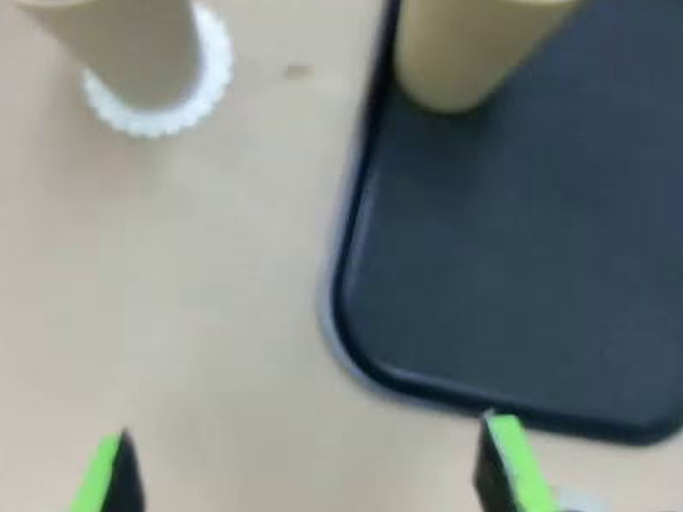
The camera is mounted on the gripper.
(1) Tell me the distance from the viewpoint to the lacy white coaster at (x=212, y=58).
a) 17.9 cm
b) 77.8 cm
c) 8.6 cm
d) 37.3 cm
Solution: d)
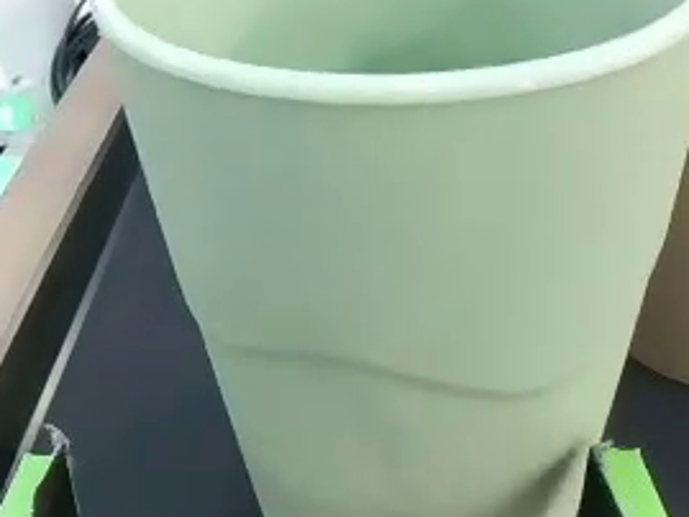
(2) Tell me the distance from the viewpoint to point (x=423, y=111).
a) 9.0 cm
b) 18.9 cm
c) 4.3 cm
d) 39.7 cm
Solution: a)
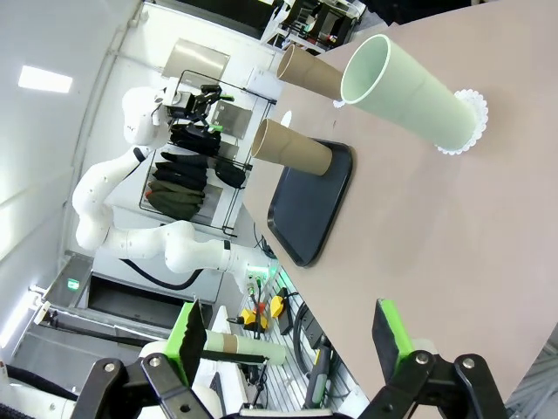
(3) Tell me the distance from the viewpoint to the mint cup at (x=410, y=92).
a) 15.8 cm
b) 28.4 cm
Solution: b)
